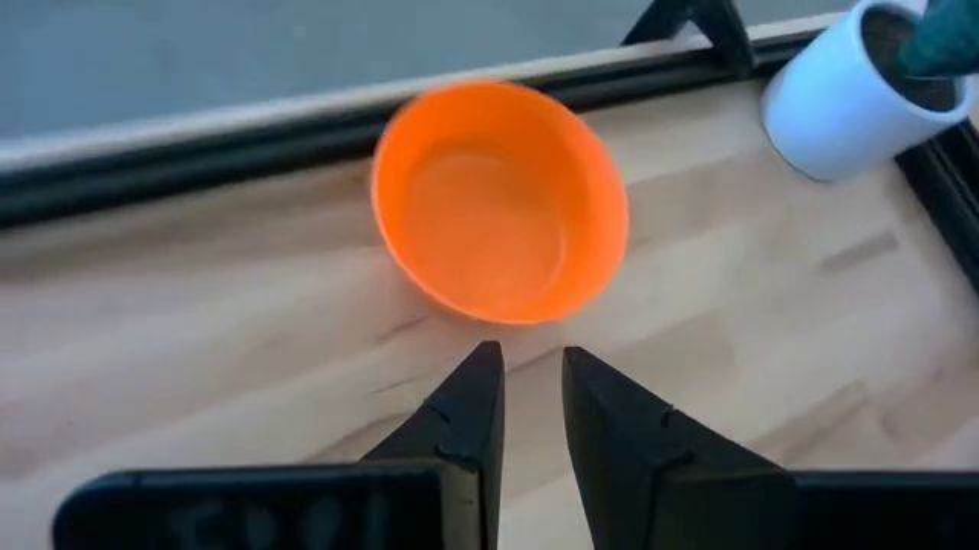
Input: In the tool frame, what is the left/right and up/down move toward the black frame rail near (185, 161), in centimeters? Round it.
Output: It's 15cm left and 3cm up in the gripper's frame.
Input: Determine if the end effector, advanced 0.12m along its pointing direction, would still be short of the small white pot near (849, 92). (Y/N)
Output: Y
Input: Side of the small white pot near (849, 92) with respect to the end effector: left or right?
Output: It's right for the small white pot near (849, 92).
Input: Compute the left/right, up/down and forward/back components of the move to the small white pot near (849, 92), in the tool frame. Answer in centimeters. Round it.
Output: Measured from the fingertips in gripper coordinates, the small white pot near (849, 92) lies 20cm right, 6cm up and 22cm forward.
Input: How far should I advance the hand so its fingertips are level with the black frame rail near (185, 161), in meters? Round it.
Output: That'd be 0.13m.
